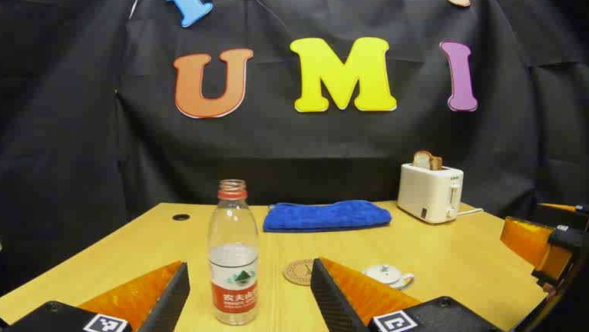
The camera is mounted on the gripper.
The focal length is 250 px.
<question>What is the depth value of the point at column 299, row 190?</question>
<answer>77.0 cm or so.</answer>
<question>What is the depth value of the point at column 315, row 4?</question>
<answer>73.1 cm or so.</answer>
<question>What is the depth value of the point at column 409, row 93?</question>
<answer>75.1 cm or so.</answer>
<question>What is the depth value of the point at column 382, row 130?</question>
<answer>75.9 cm or so.</answer>
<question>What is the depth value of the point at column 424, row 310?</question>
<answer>7.2 cm or so.</answer>
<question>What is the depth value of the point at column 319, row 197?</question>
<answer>77.8 cm or so.</answer>
